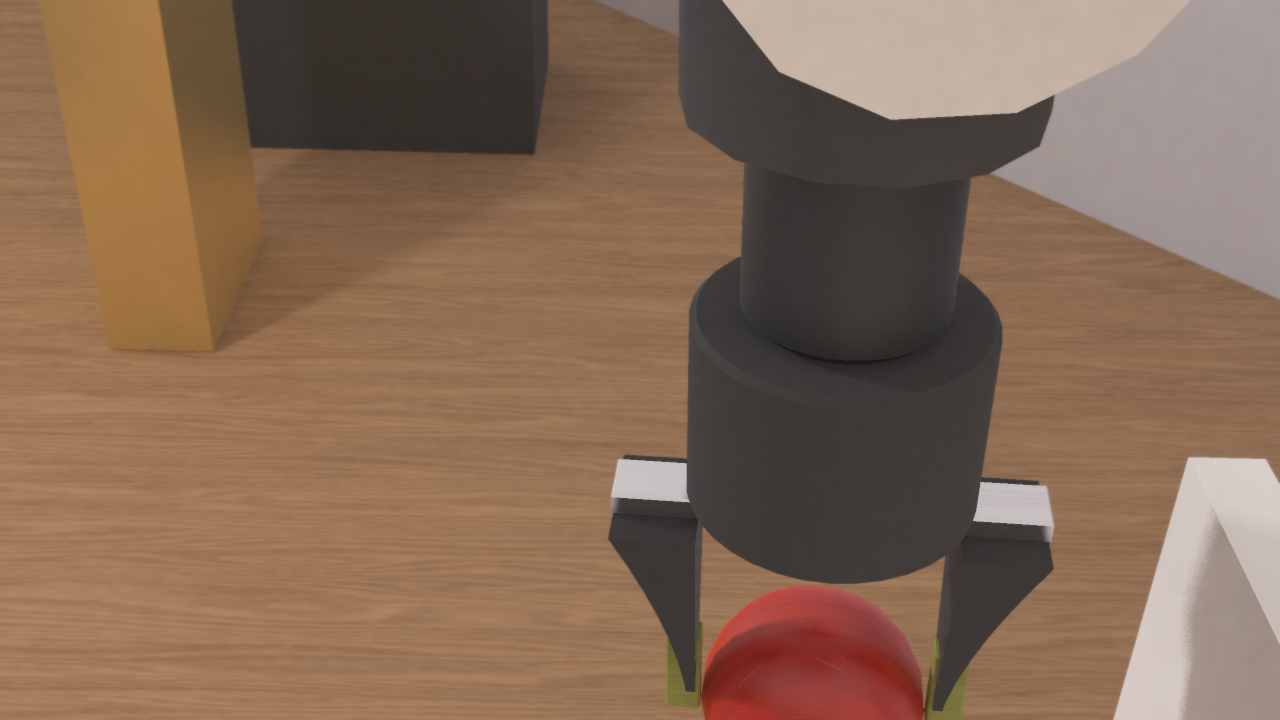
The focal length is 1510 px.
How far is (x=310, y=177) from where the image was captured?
308.8cm

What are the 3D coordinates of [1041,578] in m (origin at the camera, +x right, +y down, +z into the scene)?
(0.095, 0.052, 0.357)

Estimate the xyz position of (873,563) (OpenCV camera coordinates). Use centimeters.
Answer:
(5.2, 4.5, 33.7)

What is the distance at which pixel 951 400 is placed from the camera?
1.044 ft

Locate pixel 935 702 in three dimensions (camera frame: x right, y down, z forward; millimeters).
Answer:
(78, 91, 400)

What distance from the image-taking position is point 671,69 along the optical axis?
360.1 centimetres

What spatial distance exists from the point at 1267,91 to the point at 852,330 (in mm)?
2609

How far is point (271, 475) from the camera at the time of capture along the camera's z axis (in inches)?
89.50

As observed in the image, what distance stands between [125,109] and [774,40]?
2.23 metres

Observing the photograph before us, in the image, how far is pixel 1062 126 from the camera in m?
3.00

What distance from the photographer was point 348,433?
2.37 metres

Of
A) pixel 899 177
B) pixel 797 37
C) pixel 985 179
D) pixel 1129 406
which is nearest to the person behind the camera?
pixel 797 37

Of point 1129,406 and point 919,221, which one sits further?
point 1129,406

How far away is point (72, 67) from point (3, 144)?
1.04 meters

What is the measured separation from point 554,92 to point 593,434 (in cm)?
132.2

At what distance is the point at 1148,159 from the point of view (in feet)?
9.46

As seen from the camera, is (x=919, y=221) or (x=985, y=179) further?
(x=985, y=179)

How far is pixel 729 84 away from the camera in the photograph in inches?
11.16

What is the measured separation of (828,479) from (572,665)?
1.68m

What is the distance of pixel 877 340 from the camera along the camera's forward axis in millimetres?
317

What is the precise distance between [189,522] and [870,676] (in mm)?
1929

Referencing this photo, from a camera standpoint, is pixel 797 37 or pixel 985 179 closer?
pixel 797 37

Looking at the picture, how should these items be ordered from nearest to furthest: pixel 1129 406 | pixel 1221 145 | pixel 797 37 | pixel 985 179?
pixel 797 37 < pixel 1129 406 < pixel 1221 145 < pixel 985 179
